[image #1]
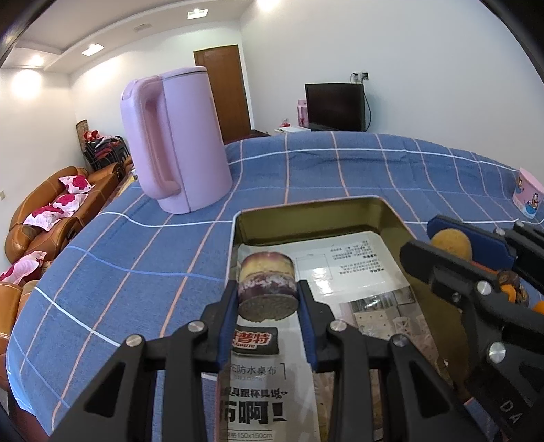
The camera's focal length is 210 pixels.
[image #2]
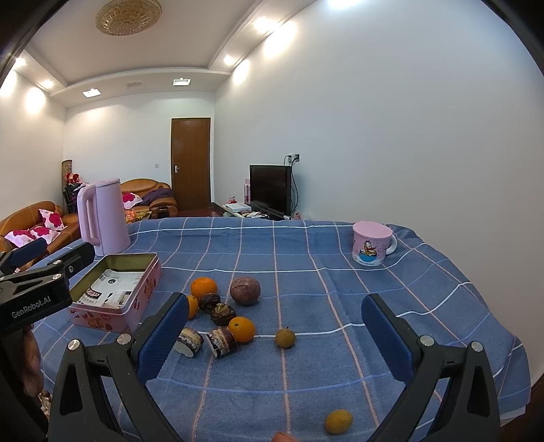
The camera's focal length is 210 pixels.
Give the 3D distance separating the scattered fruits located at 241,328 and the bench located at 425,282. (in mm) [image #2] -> 352
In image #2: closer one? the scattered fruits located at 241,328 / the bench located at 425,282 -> scattered fruits
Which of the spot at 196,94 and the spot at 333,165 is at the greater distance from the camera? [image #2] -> spot at 196,94
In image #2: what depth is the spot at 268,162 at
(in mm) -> 2238
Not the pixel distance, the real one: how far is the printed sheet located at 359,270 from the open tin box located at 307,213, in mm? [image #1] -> 73
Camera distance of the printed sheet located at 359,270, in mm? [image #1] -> 177
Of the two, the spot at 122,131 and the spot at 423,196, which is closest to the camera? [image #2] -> spot at 423,196
